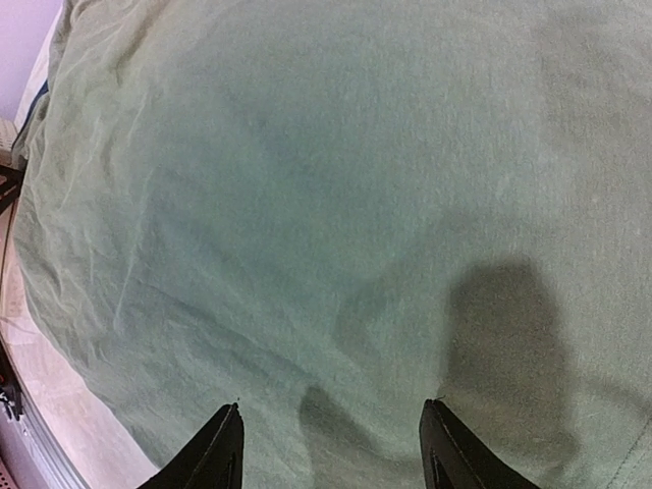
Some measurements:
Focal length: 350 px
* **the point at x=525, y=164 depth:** 0.108 metres
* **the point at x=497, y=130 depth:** 0.113 metres
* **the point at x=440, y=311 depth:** 0.118 metres
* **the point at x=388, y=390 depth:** 0.124 metres
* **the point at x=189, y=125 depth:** 0.178 metres
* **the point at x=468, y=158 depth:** 0.117 metres
